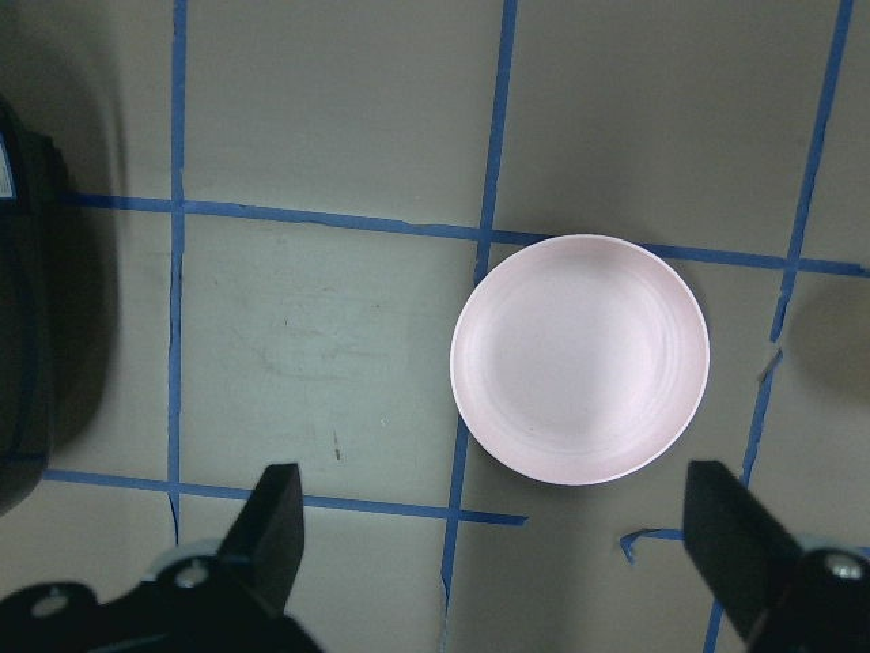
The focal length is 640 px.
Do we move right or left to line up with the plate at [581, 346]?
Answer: Relative to my fingers, the plate at [581, 346] is on my right.
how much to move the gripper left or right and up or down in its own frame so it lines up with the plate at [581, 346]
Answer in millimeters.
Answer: To center the plate at [581, 346] on the tool axis, the gripper moves 88 millimeters right and 50 millimeters down.
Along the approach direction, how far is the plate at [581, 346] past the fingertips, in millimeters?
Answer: The approach depth from the fingertips to the plate at [581, 346] is about 344 millimeters.
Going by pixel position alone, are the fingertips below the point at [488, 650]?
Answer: No.
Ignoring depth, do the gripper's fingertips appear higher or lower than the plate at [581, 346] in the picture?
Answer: The gripper's fingertips are lower in the picture.
